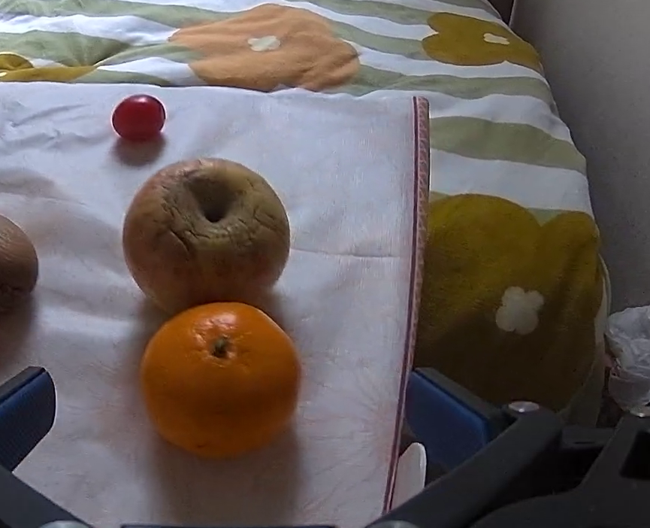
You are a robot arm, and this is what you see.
[INFO] depth to the brown apple @ column 206, row 231: 21.6 centimetres
[INFO] the floral quilt @ column 107, row 2 z distance from camera: 84.2 centimetres
[INFO] the point at column 509, row 319 vs the point at column 404, row 253 depth delta: 25.0 centimetres
[INFO] how much farther the point at column 201, row 31 is than the point at column 515, row 288: 26.1 centimetres
[INFO] the point at column 314, row 314 range from camera: 26.0 centimetres
[INFO] the point at column 584, row 226 depth from viewpoint: 57.0 centimetres
[INFO] true distance the brown apple @ column 206, row 231 to the floral quilt @ column 107, row 2: 82.9 centimetres
[INFO] range the point at column 509, row 319 to the point at column 515, row 288: 3.1 centimetres
